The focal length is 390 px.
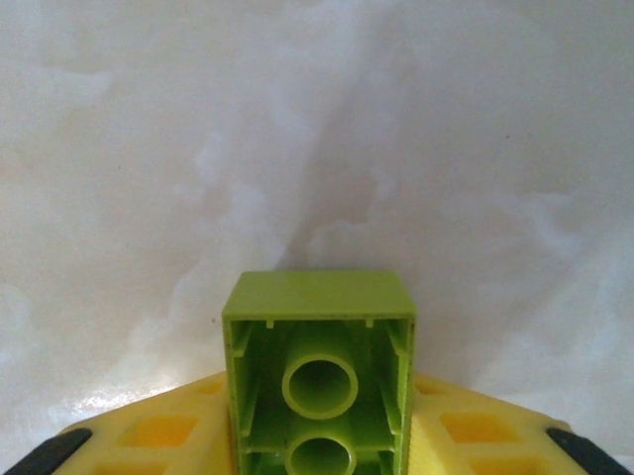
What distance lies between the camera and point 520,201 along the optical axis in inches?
3.22

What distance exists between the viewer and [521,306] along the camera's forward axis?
88 millimetres

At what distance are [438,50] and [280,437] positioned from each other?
80 mm

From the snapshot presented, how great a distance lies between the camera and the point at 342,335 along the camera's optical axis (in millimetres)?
75

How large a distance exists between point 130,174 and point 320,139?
0.129 feet

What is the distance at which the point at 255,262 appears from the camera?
8.5 cm

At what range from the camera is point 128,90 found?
0.245 ft

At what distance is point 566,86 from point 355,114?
0.042 m

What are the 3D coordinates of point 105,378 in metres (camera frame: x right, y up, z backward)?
(-0.051, -0.033, -0.092)

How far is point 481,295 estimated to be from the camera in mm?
88

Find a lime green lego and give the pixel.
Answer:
[317, 366]

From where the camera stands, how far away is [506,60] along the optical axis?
7.4 centimetres

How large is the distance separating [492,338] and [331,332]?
42 millimetres

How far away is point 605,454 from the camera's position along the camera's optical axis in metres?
0.057

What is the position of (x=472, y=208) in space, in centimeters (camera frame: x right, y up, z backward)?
(3.3, 0.7, -8.2)
